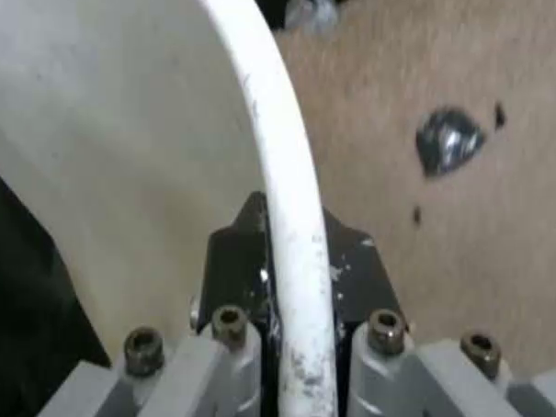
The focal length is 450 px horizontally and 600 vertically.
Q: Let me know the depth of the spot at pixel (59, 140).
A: ~225 mm
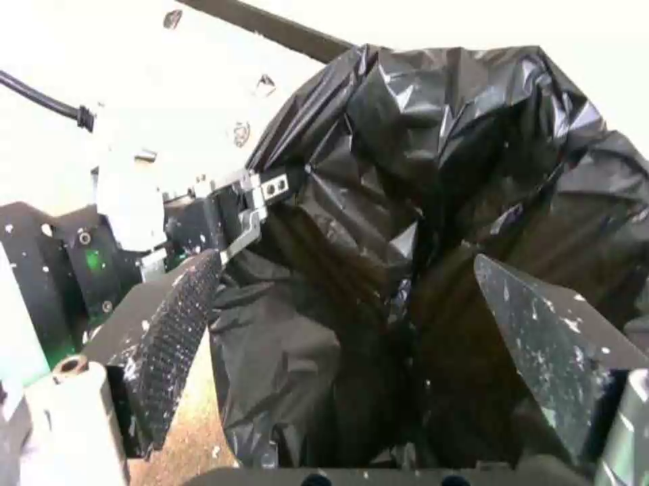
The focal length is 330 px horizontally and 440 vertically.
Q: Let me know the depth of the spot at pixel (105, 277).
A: ~186 mm
